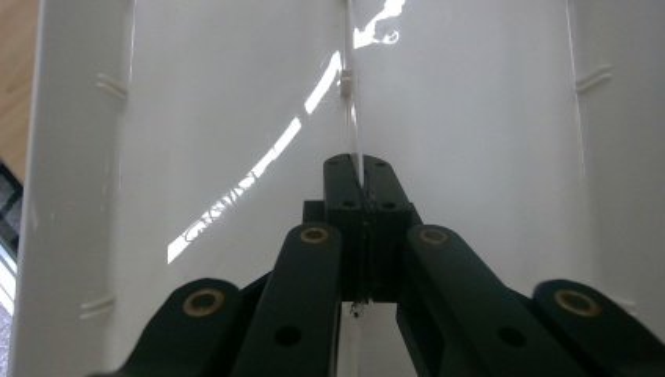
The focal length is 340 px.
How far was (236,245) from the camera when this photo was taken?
0.560 ft

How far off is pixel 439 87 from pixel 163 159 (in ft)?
0.482

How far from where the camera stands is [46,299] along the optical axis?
0.142 metres

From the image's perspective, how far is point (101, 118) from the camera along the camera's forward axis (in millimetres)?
168

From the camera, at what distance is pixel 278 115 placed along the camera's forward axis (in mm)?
175

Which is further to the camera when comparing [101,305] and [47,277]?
[101,305]

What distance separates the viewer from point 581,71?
0.168 meters

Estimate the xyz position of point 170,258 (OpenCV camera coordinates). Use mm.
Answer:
(-82, 35, 172)

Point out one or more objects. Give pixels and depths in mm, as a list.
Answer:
- tray [471,118]: 170 mm
- rib [350,118]: 172 mm

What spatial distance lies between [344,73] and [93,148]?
12.9 cm

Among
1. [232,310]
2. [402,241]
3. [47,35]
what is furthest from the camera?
[47,35]

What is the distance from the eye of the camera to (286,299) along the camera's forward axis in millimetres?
61

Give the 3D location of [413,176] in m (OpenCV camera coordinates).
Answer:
(0.040, -0.006, 0.169)

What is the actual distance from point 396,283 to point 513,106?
128mm

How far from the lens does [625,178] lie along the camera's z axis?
0.154 m

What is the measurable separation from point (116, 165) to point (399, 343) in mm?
168

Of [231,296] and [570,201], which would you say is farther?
[570,201]

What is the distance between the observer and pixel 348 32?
17.6 cm
